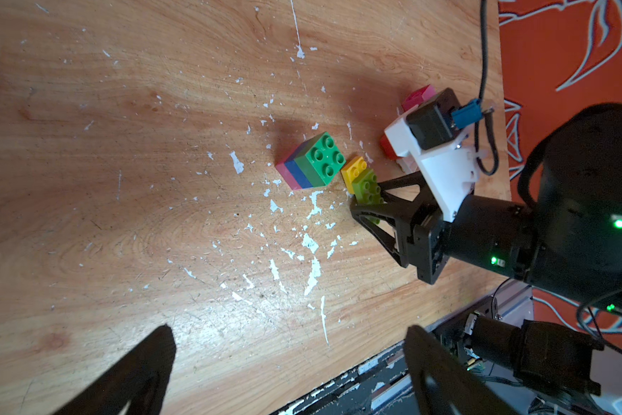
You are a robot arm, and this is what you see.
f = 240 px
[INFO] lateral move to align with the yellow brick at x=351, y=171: right: 0.074 m
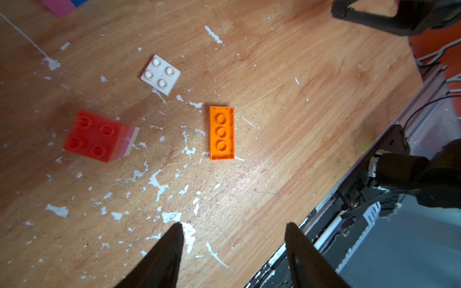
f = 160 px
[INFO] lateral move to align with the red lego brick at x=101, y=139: left: 0.105 m
